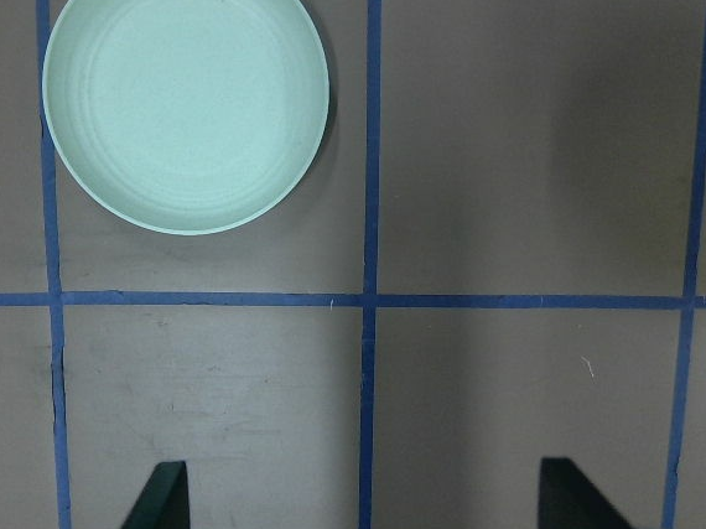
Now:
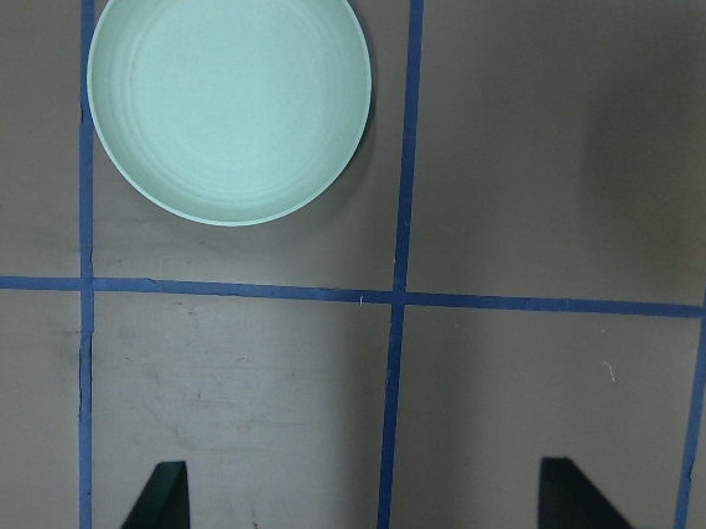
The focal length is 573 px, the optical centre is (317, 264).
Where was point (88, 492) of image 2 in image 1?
[67, 507]
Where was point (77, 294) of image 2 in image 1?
[46, 308]
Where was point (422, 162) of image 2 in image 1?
[387, 162]
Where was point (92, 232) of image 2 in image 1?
[58, 246]
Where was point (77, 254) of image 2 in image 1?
[44, 269]
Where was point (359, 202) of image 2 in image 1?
[325, 205]
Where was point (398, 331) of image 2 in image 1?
[370, 334]
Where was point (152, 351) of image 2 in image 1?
[124, 363]
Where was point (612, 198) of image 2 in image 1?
[583, 191]
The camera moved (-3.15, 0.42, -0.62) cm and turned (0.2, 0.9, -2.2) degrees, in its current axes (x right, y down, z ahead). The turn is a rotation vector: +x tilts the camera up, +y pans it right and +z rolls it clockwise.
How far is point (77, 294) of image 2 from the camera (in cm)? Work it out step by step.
In image 1: (46, 308)
Lens distortion: small
With the camera's turn undone = (46, 308) rotated by (-0.2, -0.9, 2.2) degrees = (33, 300)
Shift in x = 33 - 77 = -44 px
Pixels from centre = 33 - 317 = -284 px
Depth = (focal length · move right - pixels from centre · move ahead) / shift = (573 · (-3.15) - (-284) · (-0.62)) / (-44) = (-1804.95 - 176.08) / (-44) = -1981.03 / (-44) = 45.0 cm
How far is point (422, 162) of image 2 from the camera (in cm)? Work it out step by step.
In image 1: (387, 162)
Lens distortion: small
With the camera's turn undone = (387, 162) rotated by (-0.2, -0.9, 2.2) degrees = (382, 167)
Shift in x = 382 - 422 = -40 px
Pixels from centre = 382 - 317 = 65 px
Depth = (focal length · move right - pixels from centre · move ahead) / shift = (573 · (-3.15) - 65 · (-0.62)) / (-40) = (-1804.95 - (-40.3)) / (-40) = -1764.65 / (-40) = 44.1 cm
